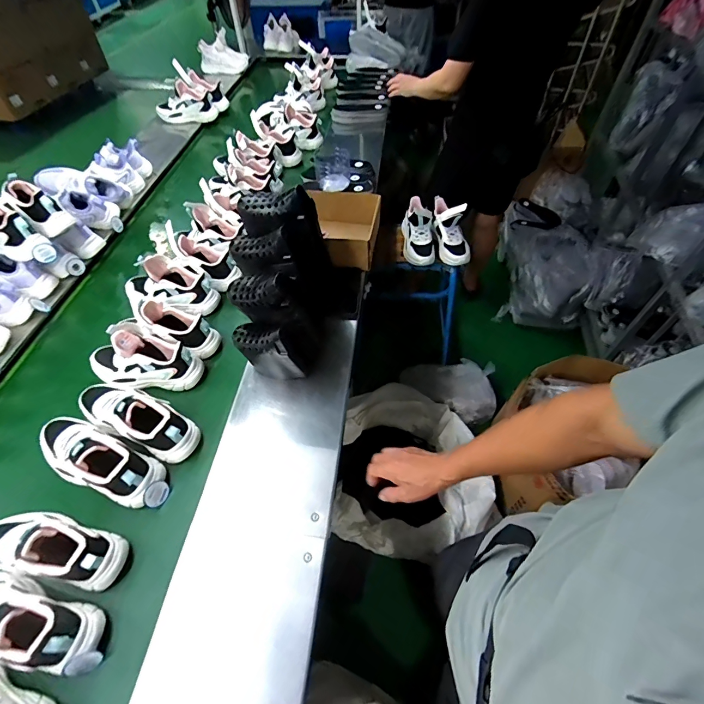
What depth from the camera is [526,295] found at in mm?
1606

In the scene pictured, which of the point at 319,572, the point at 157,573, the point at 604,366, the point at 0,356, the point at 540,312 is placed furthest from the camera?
the point at 540,312

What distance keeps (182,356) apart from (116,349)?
0.13 m

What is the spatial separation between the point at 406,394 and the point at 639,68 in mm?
1469

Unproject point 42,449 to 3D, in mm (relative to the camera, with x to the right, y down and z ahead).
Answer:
(-592, 186, 707)

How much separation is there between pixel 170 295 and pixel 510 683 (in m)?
0.94

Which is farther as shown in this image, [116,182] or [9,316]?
[116,182]

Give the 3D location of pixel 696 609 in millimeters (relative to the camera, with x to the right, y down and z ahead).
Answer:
(167, 125, 179)

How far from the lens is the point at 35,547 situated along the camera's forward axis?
1.810 ft

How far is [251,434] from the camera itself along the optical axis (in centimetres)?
75.1

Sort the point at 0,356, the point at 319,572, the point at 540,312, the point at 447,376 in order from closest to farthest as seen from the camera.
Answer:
the point at 319,572
the point at 0,356
the point at 447,376
the point at 540,312

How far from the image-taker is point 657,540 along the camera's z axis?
0.21m

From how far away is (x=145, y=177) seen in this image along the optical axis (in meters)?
1.28

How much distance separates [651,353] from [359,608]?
49.87 inches

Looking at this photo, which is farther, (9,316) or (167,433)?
(9,316)

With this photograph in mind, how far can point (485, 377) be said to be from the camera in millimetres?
1448

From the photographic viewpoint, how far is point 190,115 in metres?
1.50

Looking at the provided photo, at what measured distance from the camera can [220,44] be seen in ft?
5.83

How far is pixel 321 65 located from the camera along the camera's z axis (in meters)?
1.64

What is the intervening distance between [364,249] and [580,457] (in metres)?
0.68

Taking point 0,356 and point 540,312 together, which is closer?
point 0,356

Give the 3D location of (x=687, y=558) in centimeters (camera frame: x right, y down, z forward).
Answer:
(17.3, 10.7, 19.1)

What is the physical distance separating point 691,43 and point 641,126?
23.6 cm
